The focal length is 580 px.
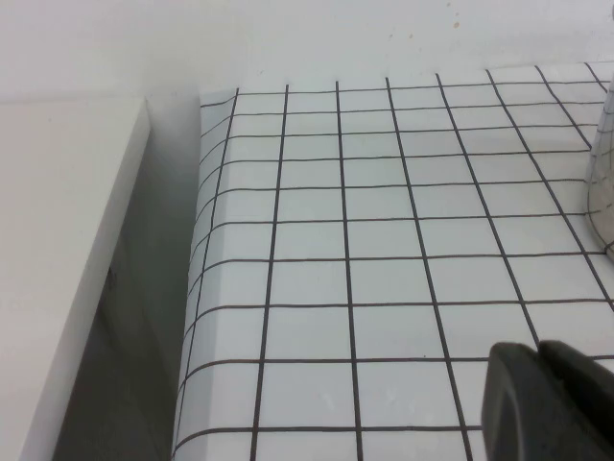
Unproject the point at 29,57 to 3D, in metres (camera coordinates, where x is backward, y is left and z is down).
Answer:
(-0.512, 0.240, -0.159)

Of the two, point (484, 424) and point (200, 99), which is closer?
point (484, 424)

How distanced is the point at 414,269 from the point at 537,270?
0.071 metres

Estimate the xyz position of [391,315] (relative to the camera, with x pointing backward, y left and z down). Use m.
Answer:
(-0.318, -0.049, 0.042)

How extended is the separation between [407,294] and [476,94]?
10.02 inches

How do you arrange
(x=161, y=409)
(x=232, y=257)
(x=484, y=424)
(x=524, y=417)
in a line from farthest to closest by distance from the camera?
(x=161, y=409), (x=232, y=257), (x=484, y=424), (x=524, y=417)

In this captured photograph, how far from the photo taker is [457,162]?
0.429 meters

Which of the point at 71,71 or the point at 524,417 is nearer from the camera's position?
the point at 524,417

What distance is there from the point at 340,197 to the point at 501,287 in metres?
0.126

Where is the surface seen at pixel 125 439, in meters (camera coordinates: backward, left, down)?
(-0.746, 0.227, 0.257)

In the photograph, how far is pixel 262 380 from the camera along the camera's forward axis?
0.289m

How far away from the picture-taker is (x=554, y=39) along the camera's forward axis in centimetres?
53.0

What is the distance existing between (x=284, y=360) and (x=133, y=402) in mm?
478

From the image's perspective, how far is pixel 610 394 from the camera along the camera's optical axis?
88 millimetres

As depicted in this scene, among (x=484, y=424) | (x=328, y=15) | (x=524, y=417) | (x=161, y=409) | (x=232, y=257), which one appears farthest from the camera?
(x=161, y=409)

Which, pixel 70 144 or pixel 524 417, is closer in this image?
pixel 524 417

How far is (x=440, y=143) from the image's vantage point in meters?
0.450

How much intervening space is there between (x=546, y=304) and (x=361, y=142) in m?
0.196

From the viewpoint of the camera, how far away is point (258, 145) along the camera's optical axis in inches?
18.02

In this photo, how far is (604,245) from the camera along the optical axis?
352 millimetres

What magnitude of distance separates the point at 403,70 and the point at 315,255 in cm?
25.8

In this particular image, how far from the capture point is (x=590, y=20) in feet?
1.717

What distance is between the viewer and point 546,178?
16.16 inches
